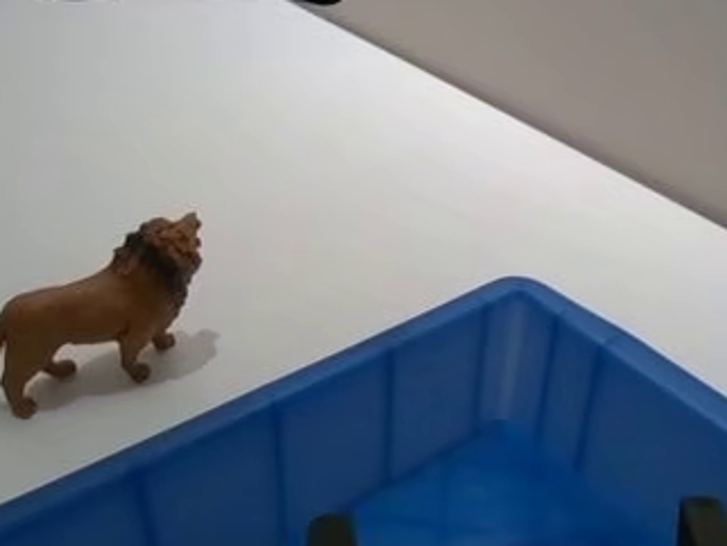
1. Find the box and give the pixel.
(87, 535)
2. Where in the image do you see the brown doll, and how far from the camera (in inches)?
(87, 316), 14.8 inches
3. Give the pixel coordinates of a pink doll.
I can't answer that: there isn't a pink doll in the photo.
